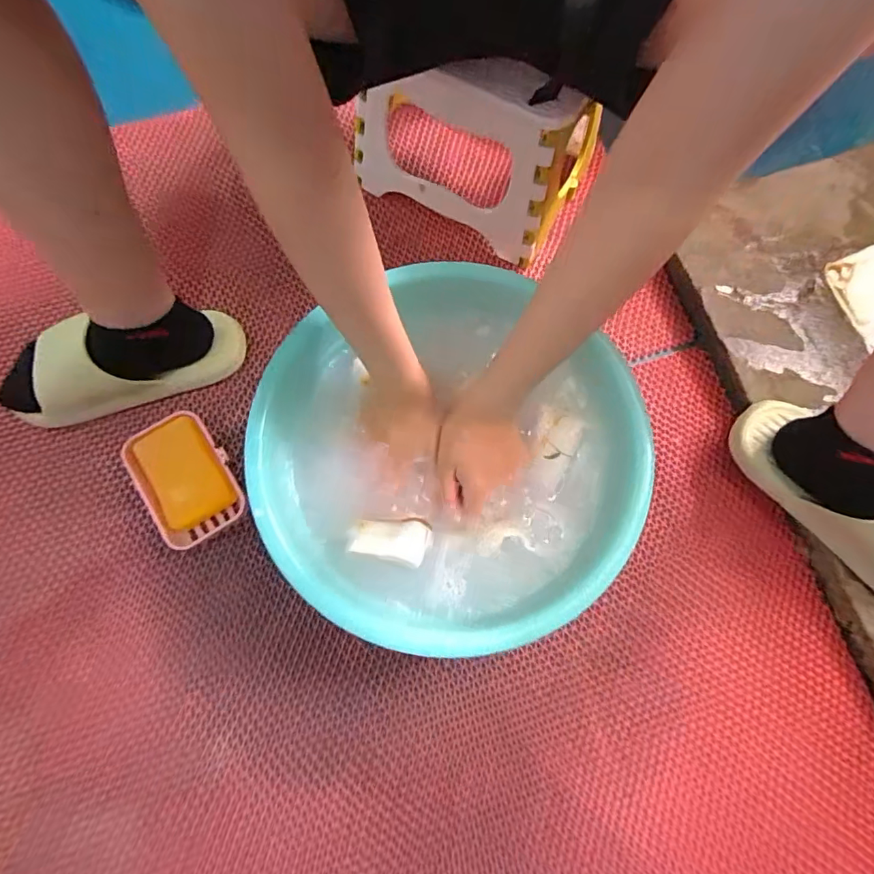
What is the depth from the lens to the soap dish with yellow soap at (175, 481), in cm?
51.5
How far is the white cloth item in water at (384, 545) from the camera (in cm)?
43.0
